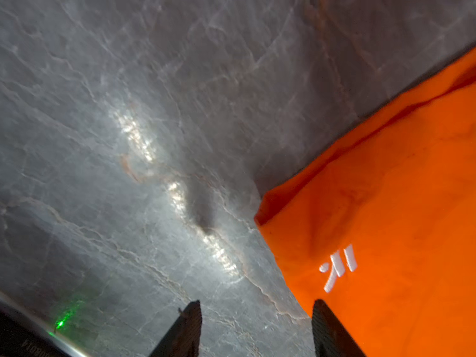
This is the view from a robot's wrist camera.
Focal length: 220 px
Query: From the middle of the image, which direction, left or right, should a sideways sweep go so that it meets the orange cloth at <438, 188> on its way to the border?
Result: right
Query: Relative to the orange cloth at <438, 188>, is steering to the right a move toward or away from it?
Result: toward
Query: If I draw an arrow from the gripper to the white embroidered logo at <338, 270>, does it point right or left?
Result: right
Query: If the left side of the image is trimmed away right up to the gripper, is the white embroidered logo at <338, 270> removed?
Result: no
